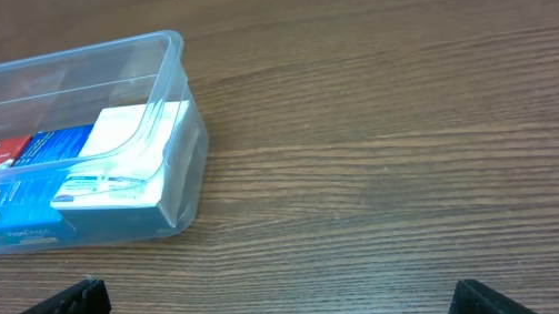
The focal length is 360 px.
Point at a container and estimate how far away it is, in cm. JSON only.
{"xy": [12, 99], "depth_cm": 31.5}
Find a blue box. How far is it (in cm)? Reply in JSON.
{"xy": [17, 220], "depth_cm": 25.5}
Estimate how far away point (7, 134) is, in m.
0.347
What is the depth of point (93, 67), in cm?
28.8
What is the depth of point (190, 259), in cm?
25.3
